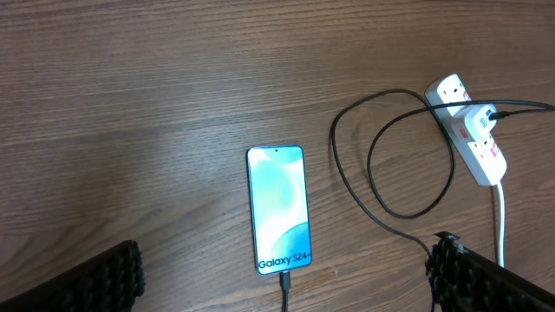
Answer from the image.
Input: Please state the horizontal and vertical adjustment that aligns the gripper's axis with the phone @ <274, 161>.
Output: left by 0.5 centimeters; down by 9.1 centimeters
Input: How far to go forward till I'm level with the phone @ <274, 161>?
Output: around 24.9 centimeters
